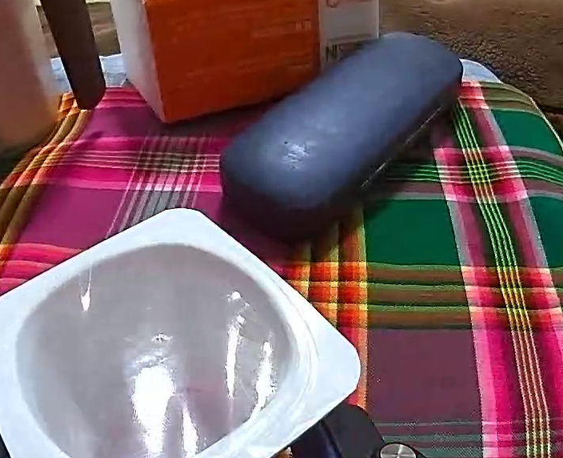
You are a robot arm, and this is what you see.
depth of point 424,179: 8 in
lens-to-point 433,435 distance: 5 in
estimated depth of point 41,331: 4 in
